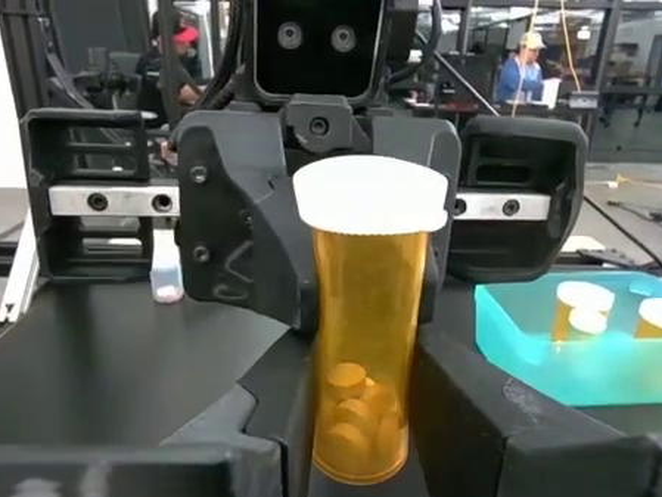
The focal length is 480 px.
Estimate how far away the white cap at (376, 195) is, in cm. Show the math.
Real size ≈ 2.5 cm
Endpoints: (297, 195), (446, 195)
Size in the image = 446 - 297 = 149 px
Distance from the camera = focal length × real size / size in the image = 480 × 2.5 / 149 = 8.1 cm
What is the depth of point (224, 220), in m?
0.144
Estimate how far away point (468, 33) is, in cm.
397.1
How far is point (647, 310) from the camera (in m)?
0.407
